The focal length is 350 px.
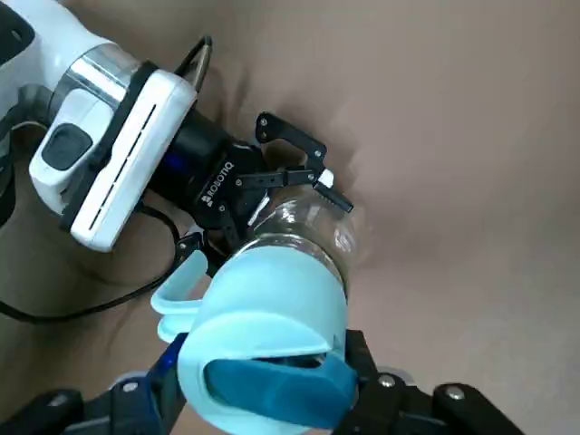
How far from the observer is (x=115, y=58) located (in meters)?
0.244

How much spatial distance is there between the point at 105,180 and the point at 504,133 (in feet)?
0.986

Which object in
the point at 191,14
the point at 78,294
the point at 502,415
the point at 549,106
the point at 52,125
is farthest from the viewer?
the point at 78,294

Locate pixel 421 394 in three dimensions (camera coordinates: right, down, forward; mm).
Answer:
(38, 51, 102)

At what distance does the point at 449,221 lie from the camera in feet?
1.002

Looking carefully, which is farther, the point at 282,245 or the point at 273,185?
the point at 273,185

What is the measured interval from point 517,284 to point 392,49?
22.9cm

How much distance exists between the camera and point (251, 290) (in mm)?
125

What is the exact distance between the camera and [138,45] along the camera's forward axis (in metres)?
0.318

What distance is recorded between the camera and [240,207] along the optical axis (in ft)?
0.951

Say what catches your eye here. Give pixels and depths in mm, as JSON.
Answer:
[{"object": "light-blue lid", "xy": [272, 326], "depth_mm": 113}]

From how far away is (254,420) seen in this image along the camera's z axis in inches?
4.76

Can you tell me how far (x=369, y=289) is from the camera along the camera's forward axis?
0.325 m

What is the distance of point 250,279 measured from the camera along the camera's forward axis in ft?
0.433

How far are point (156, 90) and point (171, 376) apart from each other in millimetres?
143

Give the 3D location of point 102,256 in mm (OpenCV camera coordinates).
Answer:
(-194, 39, 359)

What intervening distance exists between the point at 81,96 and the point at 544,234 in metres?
0.373

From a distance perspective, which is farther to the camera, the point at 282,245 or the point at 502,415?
the point at 282,245
